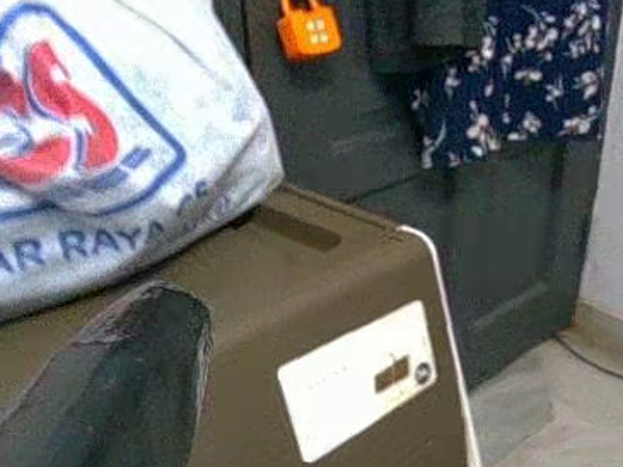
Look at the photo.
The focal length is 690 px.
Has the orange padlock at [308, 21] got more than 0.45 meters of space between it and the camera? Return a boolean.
true
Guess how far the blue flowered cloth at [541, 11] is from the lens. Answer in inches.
The blue flowered cloth at [541, 11] sits about 40.3 inches away.
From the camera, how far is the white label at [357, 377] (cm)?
I'd say 35.0 centimeters.
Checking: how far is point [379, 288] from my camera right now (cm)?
36.4 centimeters or so.
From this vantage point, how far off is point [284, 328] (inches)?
Its depth is about 12.9 inches.
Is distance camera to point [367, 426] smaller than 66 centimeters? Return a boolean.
true
